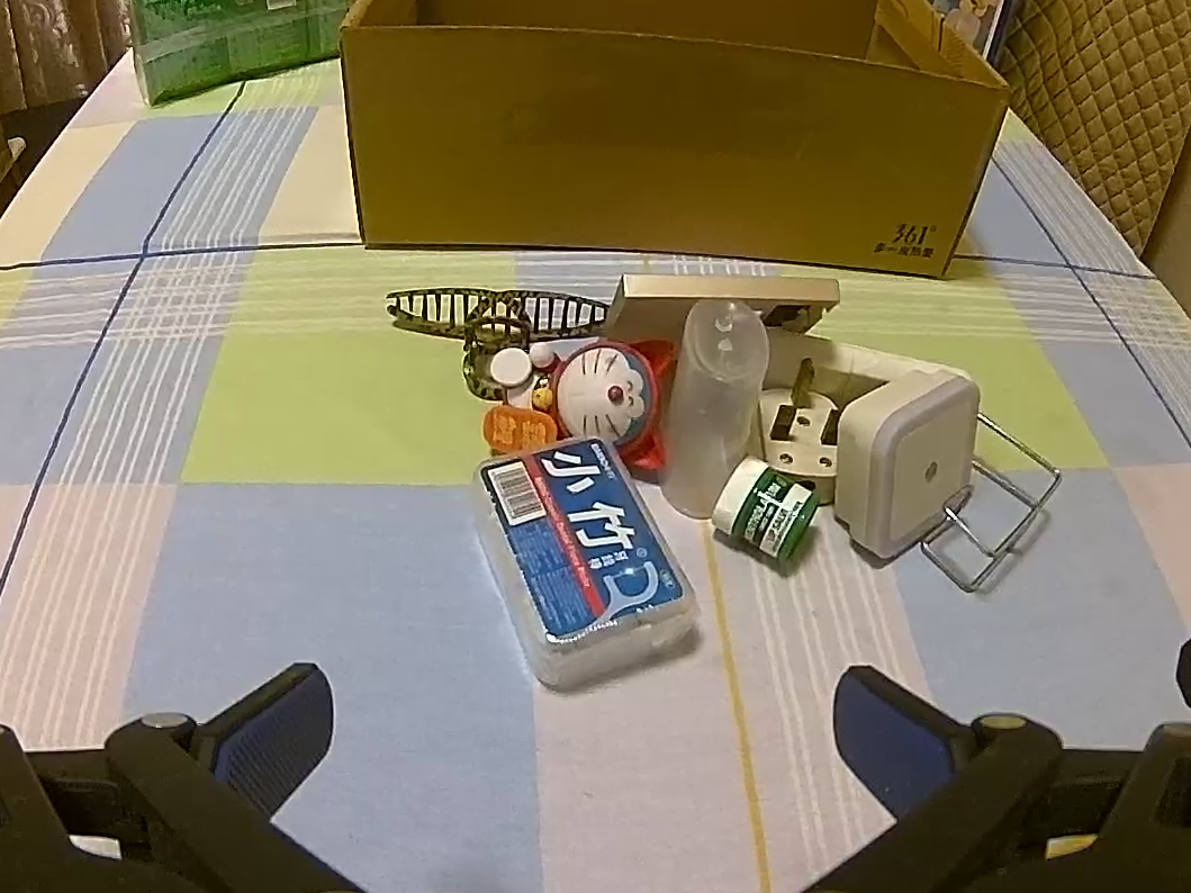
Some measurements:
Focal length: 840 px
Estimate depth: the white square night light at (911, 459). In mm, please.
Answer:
Maybe 300 mm.
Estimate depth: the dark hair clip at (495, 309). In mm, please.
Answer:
Maybe 376 mm.
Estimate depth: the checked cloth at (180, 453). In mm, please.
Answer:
Maybe 335 mm.
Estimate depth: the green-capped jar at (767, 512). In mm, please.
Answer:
Maybe 304 mm.
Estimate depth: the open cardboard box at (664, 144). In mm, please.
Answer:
Maybe 389 mm.
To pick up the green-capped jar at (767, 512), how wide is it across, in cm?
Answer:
Maybe 3.6 cm.
